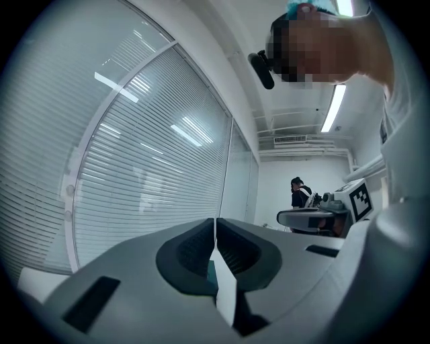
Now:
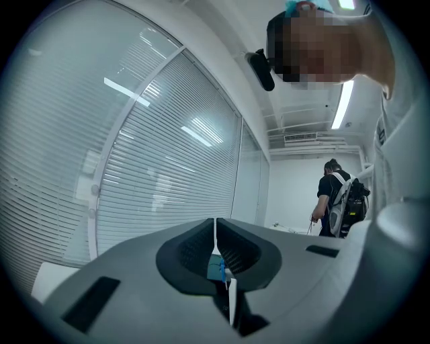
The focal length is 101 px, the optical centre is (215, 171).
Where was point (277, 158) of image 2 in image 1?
[266, 159]
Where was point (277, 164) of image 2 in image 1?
[266, 166]
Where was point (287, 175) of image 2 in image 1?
[276, 175]
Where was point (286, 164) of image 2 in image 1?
[275, 165]
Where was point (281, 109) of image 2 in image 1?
[272, 111]
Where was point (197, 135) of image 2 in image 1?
[186, 134]
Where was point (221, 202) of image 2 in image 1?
[210, 204]
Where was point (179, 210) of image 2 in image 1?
[165, 213]
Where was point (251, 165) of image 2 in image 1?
[241, 166]
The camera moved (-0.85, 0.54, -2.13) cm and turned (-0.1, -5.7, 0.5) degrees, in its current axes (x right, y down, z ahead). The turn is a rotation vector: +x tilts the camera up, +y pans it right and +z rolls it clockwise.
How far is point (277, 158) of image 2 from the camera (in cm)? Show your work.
Match in image 1: (266, 159)
Lens distortion: too large to triangulate
Estimated depth ≈ 302.5 cm
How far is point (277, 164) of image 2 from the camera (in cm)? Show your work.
Match in image 1: (266, 166)
Lens distortion: too large to triangulate
Estimated depth ≈ 295.3 cm
